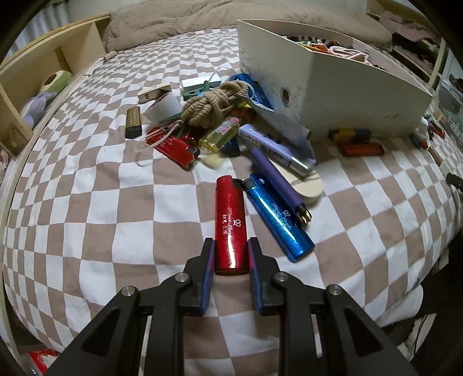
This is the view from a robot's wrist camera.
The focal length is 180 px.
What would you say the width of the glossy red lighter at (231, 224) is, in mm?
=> 22 mm
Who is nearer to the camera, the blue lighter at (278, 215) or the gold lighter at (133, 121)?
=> The blue lighter
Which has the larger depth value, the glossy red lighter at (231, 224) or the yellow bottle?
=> The yellow bottle
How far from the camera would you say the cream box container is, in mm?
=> 118 mm
